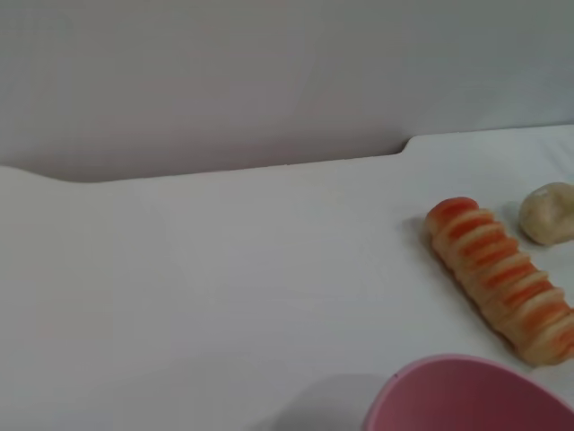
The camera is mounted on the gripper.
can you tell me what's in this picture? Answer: a white surface with a long ridged orange and cream item, a small pale lumpy item and part of a pink round-rimmed object, with a plain greyish area behind.
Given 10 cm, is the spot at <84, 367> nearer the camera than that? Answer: nope
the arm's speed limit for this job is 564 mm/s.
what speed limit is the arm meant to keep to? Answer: the arm's speed limit is 564 mm/s.
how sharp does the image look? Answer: a bit soft and blurry
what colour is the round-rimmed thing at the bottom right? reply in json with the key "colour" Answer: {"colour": "pink"}
